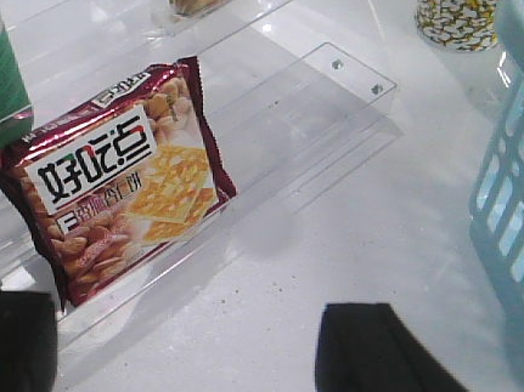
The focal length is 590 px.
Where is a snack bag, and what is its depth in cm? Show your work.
Pixel: (116, 181)
Opposite edges: (32, 231), (210, 129)
Span in pixels = √((210 − 32)² + (231 − 129)²) = 205 px
Physical span ≈ 13.3 cm
Depth = focal length × physical span ÷ span in pixels = 590 × 13.3 ÷ 205 = 38.3 cm
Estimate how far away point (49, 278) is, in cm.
42.7
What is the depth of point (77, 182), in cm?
34.8
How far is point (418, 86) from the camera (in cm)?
53.3
